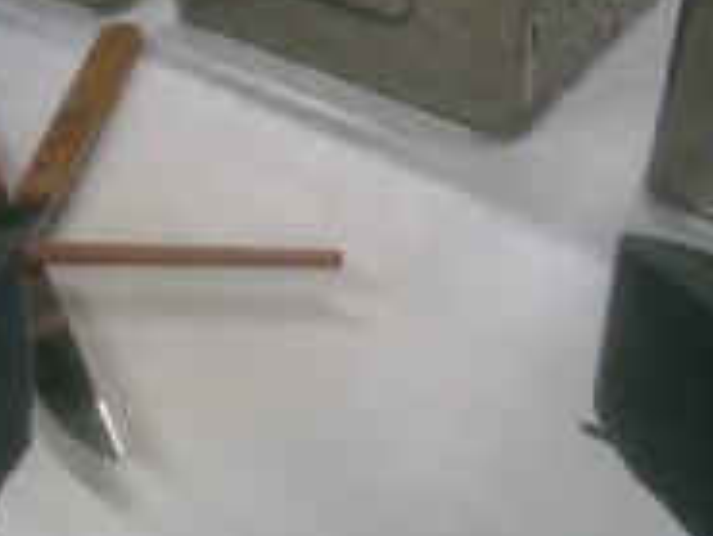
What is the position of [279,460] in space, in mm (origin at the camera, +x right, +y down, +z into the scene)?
(-18, 43, 191)

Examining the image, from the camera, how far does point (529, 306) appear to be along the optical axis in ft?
0.706

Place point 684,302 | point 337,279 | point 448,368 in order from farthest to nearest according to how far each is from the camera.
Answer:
1. point 337,279
2. point 448,368
3. point 684,302

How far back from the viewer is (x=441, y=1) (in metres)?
0.232

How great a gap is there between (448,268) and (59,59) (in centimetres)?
18.1

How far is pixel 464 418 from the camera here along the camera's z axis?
0.641 ft

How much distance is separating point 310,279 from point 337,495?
63 mm

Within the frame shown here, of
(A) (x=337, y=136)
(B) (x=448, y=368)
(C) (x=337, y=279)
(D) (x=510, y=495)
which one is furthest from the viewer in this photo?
(A) (x=337, y=136)

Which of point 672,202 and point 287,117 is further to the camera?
point 287,117

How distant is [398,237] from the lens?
23.4 centimetres

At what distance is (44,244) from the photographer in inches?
8.87

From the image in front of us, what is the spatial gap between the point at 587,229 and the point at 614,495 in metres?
0.076

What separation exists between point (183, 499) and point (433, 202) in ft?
0.355

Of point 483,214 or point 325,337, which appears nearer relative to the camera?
point 325,337

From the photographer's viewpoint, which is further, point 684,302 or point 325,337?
point 325,337

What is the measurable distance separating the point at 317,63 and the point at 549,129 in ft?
0.259

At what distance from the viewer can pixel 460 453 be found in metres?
0.190

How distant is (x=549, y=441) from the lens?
191 millimetres

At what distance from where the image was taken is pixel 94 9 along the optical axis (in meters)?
0.330

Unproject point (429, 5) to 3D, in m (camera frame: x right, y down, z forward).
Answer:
(0.020, -0.073, 0.235)

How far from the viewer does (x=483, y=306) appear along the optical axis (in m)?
0.216

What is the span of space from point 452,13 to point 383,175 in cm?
5.0

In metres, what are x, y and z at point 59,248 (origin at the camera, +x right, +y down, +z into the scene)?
(-0.082, -0.005, 0.224)
